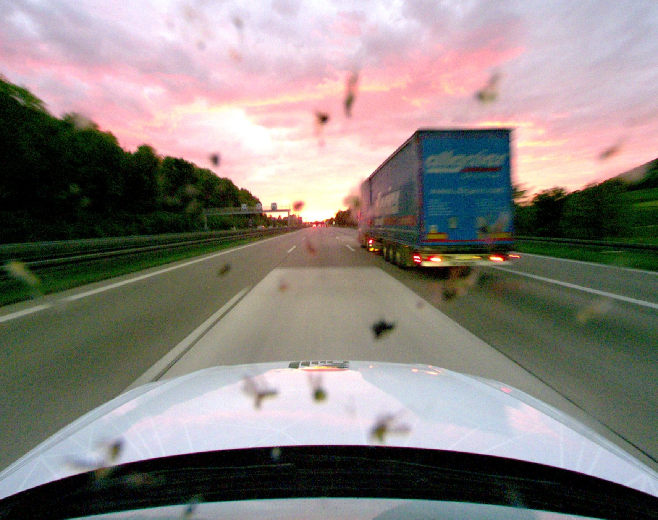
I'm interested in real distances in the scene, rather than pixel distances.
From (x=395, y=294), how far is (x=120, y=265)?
32.5 feet

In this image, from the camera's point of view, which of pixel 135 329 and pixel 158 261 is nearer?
pixel 135 329

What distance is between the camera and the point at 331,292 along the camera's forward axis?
8333 mm

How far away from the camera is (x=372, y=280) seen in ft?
32.5

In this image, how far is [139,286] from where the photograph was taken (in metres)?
9.28

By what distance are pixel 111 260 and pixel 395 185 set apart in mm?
9892

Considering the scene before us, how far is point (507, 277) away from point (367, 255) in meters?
7.77

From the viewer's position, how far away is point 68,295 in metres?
8.15

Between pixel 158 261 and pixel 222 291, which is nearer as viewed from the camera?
pixel 222 291

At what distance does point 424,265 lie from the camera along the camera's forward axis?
11.2 metres

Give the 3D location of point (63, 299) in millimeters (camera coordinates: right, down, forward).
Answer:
(-5600, 811, 7724)

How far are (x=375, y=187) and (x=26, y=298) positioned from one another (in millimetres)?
13635

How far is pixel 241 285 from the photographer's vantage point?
922 cm

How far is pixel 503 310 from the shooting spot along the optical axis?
21.2ft

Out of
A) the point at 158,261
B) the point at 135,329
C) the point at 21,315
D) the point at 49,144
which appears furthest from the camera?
the point at 49,144

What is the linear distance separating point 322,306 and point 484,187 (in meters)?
4.84

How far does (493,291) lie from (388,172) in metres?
7.00

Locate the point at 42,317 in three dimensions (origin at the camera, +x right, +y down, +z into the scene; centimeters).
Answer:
(-483, 94, 619)

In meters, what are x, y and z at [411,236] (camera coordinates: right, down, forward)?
(2.35, -0.68, 10.63)

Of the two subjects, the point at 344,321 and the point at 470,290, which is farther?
the point at 470,290

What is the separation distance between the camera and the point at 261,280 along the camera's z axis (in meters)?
9.96

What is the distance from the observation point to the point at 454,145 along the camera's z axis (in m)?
8.57

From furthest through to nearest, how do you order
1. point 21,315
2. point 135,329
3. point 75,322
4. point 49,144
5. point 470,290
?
point 49,144, point 470,290, point 21,315, point 75,322, point 135,329
